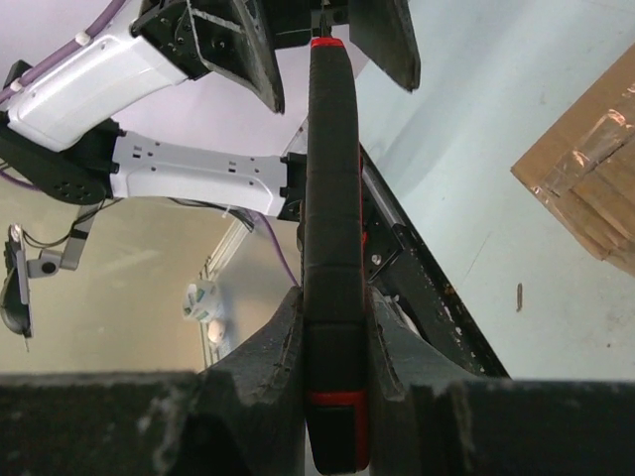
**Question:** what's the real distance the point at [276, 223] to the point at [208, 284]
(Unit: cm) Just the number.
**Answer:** 26.8

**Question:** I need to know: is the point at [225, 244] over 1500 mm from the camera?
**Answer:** no

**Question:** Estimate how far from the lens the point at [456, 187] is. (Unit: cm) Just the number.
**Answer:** 50.7

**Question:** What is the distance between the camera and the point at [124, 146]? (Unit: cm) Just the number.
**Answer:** 47.7

